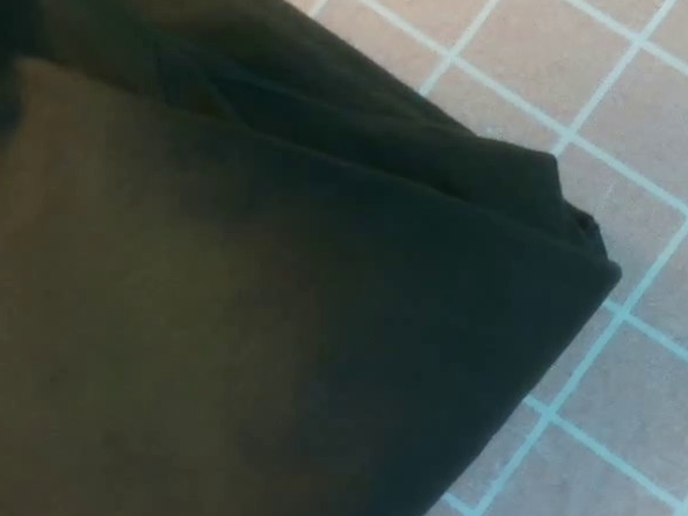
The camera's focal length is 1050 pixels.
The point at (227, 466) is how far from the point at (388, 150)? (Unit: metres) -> 0.108 metres
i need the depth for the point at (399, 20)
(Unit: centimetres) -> 36.2 centimetres
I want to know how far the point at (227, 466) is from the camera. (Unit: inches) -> 12.3 inches
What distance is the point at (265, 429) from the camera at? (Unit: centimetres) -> 31.4 centimetres
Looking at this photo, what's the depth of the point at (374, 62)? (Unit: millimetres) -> 359 millimetres
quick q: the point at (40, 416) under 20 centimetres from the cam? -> no
